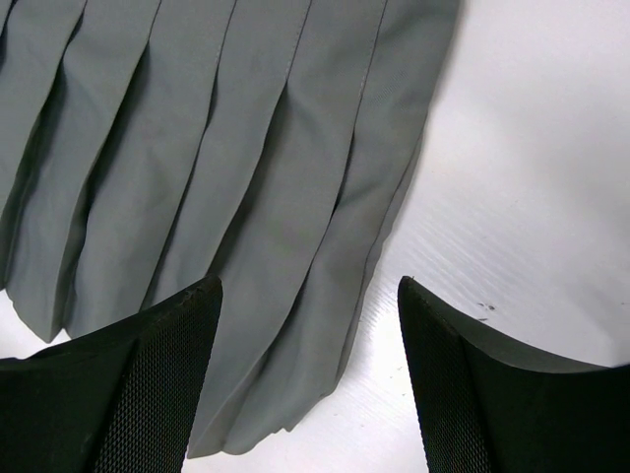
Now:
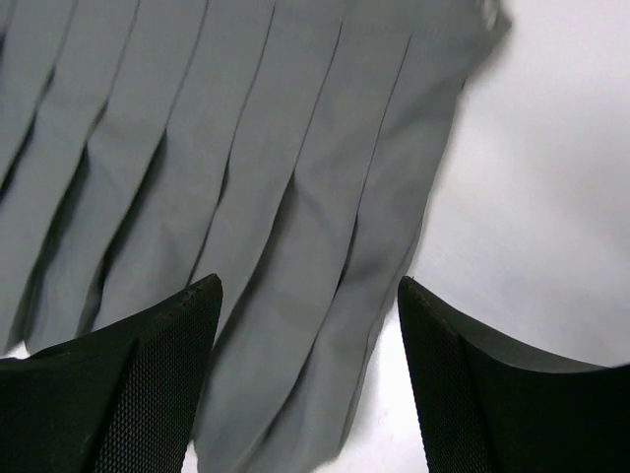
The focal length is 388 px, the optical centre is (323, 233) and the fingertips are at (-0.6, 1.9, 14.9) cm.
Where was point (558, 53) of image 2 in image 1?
out of view
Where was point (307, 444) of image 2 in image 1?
[303, 376]
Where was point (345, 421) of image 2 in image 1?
[342, 350]
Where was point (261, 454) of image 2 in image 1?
[256, 387]
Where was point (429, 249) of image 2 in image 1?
[430, 166]
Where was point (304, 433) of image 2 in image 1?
[300, 363]
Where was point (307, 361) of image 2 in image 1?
[304, 289]
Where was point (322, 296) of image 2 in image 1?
[317, 220]
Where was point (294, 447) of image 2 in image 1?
[290, 379]
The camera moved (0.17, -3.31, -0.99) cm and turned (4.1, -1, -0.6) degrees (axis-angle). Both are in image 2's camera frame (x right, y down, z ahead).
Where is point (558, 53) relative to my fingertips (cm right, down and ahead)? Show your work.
Match in image 1: out of view, so can't triangulate
Depth ≈ 19.2 cm
Right of the camera ≈ 11.8 cm
Down from the camera ≈ -9.0 cm
From the fingertips = (right, down, depth) − fingertips = (11.8, -9.0, 19.2) − (-0.6, 1.9, 14.9) = (12.4, -10.9, 4.3) cm
If I closed now, would that point be between the fingertips? no
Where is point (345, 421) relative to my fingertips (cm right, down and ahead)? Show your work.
Match in image 1: (342, 350)
Lens distortion: small
With the camera's turn undone = (342, 350) rotated by (-4.1, 1, 0.6) degrees = (348, 381)
Parallax in y = 381 − 421 = -40 px
Pixels from centre = 381 − 233 = 148 px
Depth = (focal length × move down − pixels from centre × move ahead) ÷ parallax = (388 × (-3.31) − 148 × (-0.99)) ÷ (-40) = (-1284.28 − (-146.52)) ÷ (-40) = -1137.76 ÷ (-40) = 28.4 cm
Right of the camera = (x − centre x) × depth ÷ focal length = (345 − 323) × 28.4 ÷ 388 = 1.6 cm
Down from the camera = (y − centre y) × depth ÷ focal length = (421 − 233) × 28.4 ÷ 388 = 13.8 cm
From the fingertips = (right, down, depth) − fingertips = (1.6, 13.8, 28.4) − (-0.6, 1.9, 14.9) = (2.2, 11.9, 13.5) cm
If I closed now, would that point be between the fingertips? no
